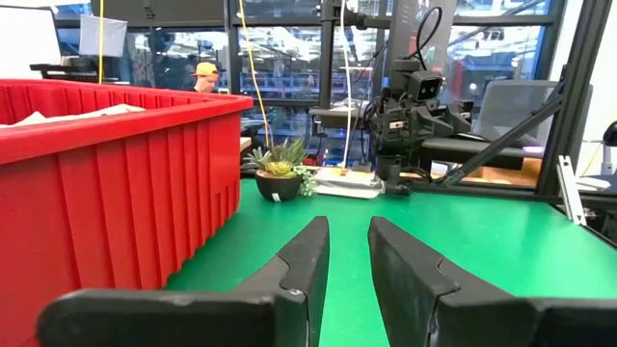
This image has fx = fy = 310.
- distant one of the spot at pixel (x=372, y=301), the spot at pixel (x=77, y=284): the spot at pixel (x=372, y=301)
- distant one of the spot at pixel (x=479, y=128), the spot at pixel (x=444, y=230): the spot at pixel (x=479, y=128)
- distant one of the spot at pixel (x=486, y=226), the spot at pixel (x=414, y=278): the spot at pixel (x=486, y=226)
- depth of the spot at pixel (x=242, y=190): 71.2 centimetres
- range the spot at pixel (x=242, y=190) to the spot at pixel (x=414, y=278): 67.1 centimetres
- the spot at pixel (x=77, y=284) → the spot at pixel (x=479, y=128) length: 138.8 centimetres
